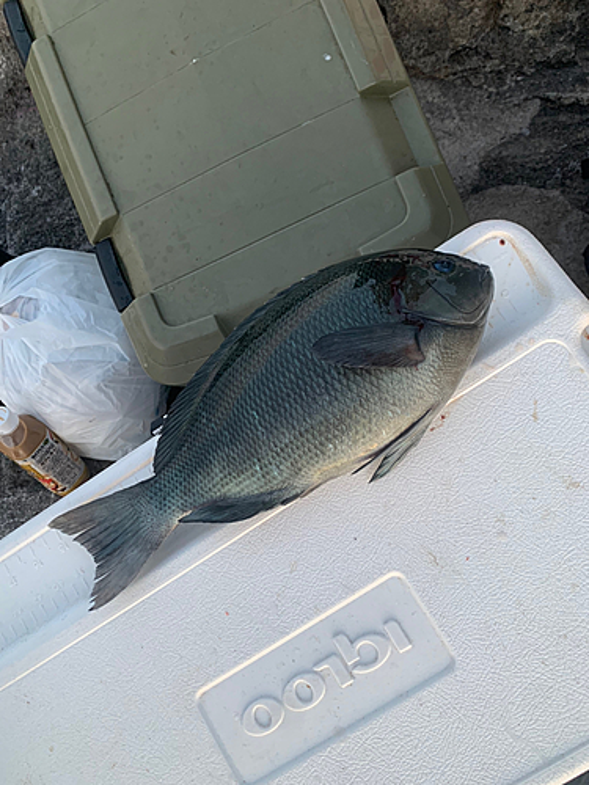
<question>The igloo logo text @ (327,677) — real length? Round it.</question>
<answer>16 centimetres.</answer>
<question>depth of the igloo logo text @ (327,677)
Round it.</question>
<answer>68 centimetres.</answer>
